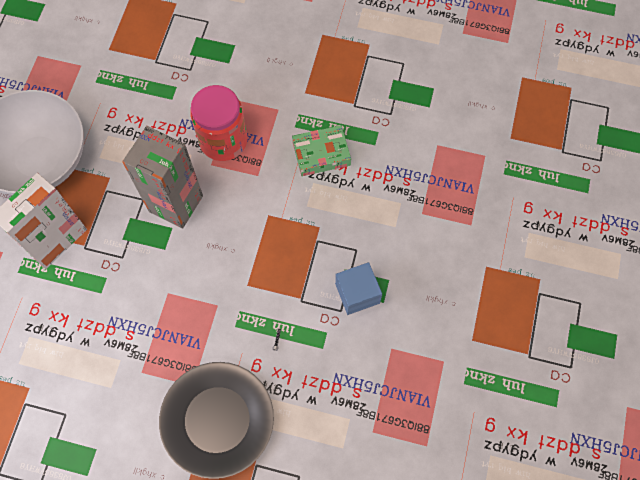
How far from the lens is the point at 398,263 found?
1.322 m

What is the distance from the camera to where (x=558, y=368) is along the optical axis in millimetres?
1259

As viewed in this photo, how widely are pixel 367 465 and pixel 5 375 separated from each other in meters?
0.591

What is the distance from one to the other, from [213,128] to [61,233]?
0.988ft

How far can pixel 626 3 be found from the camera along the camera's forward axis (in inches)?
59.25

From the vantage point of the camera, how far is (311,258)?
1325mm

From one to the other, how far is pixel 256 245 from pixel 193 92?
32.2 centimetres

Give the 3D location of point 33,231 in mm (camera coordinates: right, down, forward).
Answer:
(-441, -13, 1213)

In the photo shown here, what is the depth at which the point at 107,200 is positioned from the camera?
1.364 meters

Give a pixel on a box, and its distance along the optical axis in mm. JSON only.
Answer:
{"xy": [40, 220], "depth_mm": 1208}

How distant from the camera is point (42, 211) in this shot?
1197mm

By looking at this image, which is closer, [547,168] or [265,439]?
[265,439]

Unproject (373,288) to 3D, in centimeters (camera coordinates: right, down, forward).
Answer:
(8.5, 7.7, 124.7)

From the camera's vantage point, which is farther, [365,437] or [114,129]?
[114,129]

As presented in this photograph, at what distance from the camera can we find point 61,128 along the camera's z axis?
4.587ft

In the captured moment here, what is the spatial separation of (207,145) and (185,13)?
0.322 meters

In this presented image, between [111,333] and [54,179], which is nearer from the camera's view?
[111,333]

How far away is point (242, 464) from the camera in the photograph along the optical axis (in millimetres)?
1195
